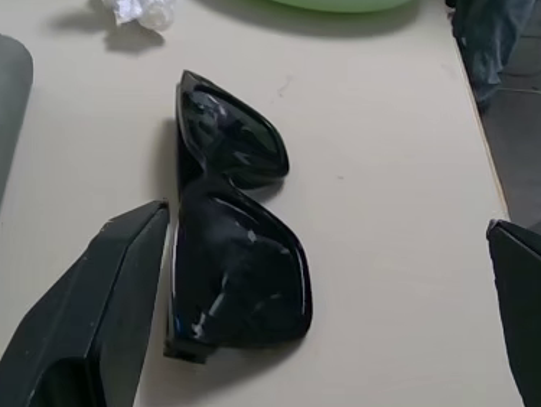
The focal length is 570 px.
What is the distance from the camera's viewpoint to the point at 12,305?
194mm

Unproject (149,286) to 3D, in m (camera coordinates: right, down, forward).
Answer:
(-0.024, 0.017, 0.114)

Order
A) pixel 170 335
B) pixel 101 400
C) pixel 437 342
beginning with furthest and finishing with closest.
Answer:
pixel 437 342 → pixel 170 335 → pixel 101 400

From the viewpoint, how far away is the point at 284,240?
22.0cm

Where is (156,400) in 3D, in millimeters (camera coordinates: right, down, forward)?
(-36, 62, 179)

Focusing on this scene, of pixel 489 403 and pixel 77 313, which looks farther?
pixel 489 403

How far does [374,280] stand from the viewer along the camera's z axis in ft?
0.75

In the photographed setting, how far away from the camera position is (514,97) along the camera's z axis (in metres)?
1.88

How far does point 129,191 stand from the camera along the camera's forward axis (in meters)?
0.24

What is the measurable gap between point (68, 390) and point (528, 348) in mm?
80

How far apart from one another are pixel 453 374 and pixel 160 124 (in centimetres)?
17.5

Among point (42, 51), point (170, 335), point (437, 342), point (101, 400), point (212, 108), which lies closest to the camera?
point (101, 400)

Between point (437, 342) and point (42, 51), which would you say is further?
point (42, 51)

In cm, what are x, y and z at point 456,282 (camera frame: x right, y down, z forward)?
(7.8, 3.3, 23.6)

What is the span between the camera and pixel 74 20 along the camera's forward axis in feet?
1.11

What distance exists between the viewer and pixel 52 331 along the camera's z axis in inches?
3.26

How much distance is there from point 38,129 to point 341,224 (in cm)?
14.5

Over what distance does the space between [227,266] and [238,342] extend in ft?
0.09

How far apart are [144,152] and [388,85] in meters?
0.16

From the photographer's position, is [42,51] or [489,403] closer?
[489,403]

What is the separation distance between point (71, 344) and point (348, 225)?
0.18m

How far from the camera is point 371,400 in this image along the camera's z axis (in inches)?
7.52

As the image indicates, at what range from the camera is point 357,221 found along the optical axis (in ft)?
0.83
